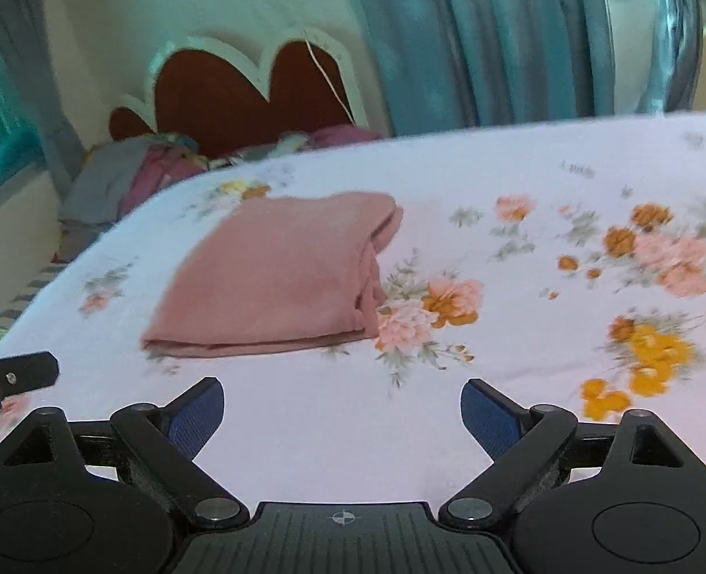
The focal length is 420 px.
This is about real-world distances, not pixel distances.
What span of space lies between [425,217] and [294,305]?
0.207m

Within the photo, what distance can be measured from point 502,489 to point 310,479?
240 mm

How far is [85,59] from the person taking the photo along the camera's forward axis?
5.554ft

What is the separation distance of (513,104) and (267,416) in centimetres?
138.3

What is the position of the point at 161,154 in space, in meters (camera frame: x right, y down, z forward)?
(-0.769, -0.534, 1.543)

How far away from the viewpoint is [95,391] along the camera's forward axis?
399mm

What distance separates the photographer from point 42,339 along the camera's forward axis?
1.654ft

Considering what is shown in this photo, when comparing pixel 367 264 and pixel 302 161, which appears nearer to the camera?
pixel 367 264

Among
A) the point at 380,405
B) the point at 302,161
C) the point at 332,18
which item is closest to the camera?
the point at 380,405

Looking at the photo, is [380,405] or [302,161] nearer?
[380,405]

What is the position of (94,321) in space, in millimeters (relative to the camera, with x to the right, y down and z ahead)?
(-352, 49, 509)

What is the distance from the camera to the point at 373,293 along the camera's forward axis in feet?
1.340

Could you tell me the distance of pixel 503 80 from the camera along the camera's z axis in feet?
4.206

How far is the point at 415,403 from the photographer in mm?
306

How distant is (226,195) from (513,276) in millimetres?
542

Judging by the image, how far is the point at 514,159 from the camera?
569 millimetres

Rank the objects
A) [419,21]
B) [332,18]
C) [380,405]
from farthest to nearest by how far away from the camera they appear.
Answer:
[332,18], [419,21], [380,405]

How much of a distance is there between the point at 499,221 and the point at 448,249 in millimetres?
75

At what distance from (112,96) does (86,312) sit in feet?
5.975

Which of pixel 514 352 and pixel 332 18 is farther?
pixel 332 18

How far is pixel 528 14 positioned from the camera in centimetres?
109.4

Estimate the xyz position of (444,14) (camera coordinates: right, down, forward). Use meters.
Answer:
(0.305, -0.890, 1.176)

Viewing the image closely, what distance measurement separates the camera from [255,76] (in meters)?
1.521
